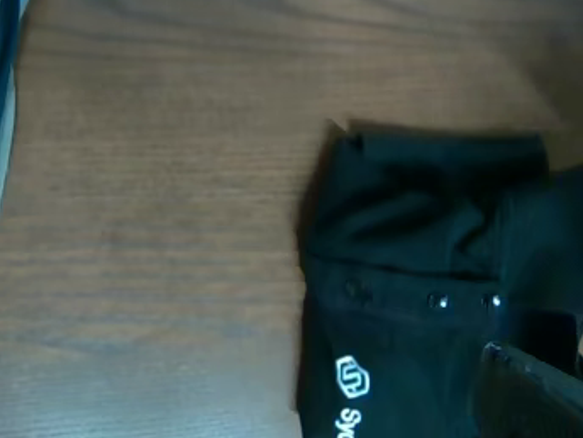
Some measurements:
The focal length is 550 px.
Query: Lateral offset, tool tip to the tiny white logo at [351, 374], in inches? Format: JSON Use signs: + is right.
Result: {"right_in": 3.5}
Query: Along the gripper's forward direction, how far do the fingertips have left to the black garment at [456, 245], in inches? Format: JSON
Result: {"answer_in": 8.9}
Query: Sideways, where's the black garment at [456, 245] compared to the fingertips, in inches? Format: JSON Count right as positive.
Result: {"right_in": 6.1}
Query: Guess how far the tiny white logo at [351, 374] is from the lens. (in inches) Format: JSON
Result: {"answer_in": 13.9}
